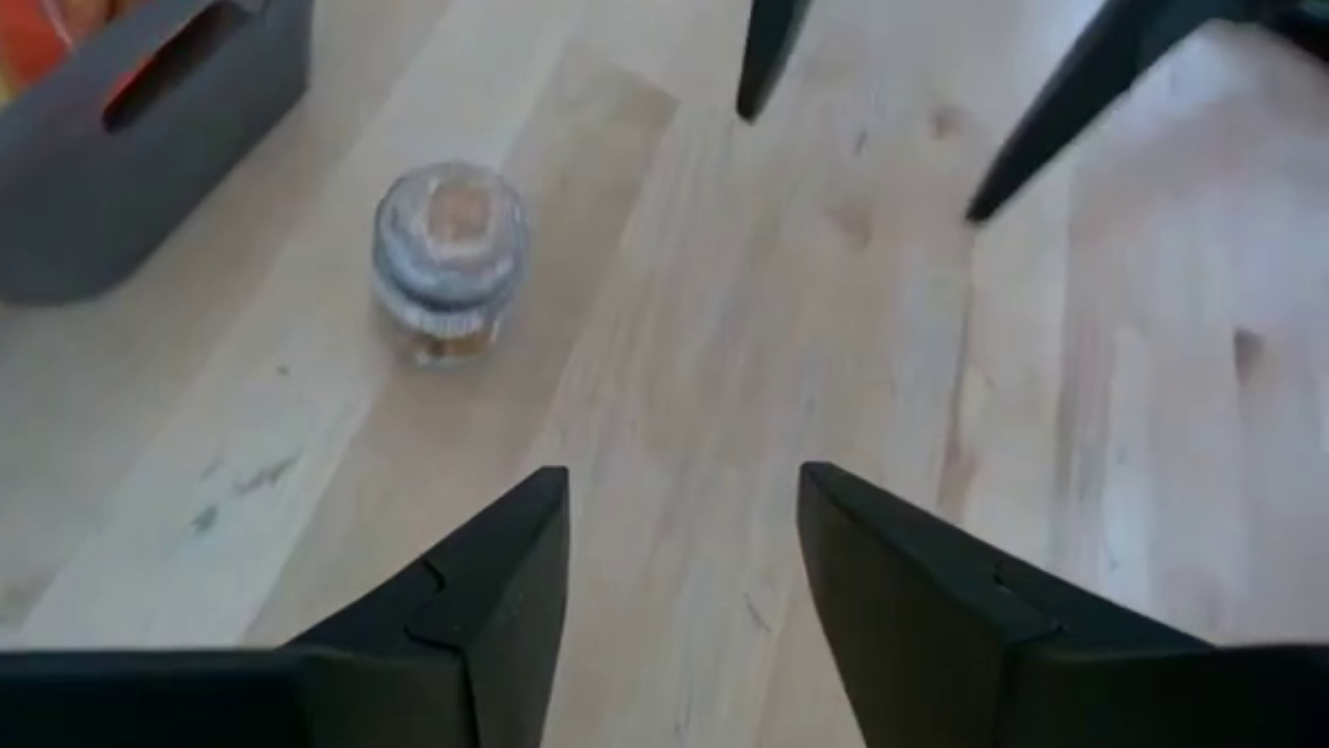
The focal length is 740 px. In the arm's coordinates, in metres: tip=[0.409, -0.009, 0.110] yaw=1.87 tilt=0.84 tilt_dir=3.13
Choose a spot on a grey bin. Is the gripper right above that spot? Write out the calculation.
Grey bin: at (41, 197)
Where the gripper would land: (523, 589)
Offset right in the image ≈ -0.119 m
Offset up in the image ≈ 0.067 m
Image right, in the arm's axes = (cos(yaw), sin(yaw)) = (cos(1.87), sin(1.87)) = (-0.295, 0.956)
Image up, in the arm's axes = (-sin(yaw), cos(yaw)) = (-0.956, -0.295)
Move = offset right × image right + offset up × image up = -0.119 × (-0.295, 0.956) + 0.067 × (-0.956, -0.295) = (-0.029, -0.134) m
Goal = tip + move = (0.409, -0.009) + (-0.029, -0.134) = (0.380, -0.143) m
Distance to move = √((-0.029)² + (-0.134)²) = 0.137 m
Lined up (within 0.02 m)? 0.137 ≥ 0.02, so no
